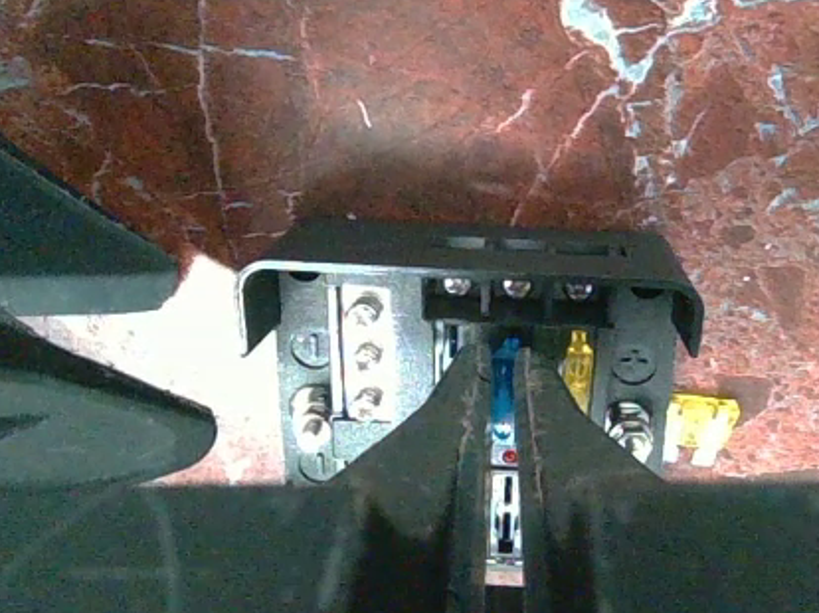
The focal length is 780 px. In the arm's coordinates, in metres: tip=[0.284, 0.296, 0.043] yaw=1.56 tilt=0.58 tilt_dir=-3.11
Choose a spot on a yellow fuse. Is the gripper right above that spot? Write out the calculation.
Yellow fuse: pixel (701, 422)
Going straight down, the gripper lands at: (492, 307)
Gap right in the picture ≈ 0.049 m
Gap up in the picture ≈ -0.028 m
Picture right, in the arm's axes = (cos(yaw), sin(yaw)) = (cos(1.56), sin(1.56)) = (0.011, 1.000)
Picture up, in the arm's axes = (-sin(yaw), cos(yaw)) = (-1.000, 0.011)
Move = gap right * picture right + gap up * picture up = 0.049 * (0.011, 1.000) + (-0.028) * (-1.000, 0.011) = (0.029, 0.049) m
Goal = tip + move = (0.284, 0.296) + (0.029, 0.049) = (0.313, 0.345) m
Length of the move = sqrt(0.029^2 + 0.049^2) = 0.057 m
Lined up (within 0.02 m)? 0.057 >= 0.02, so no
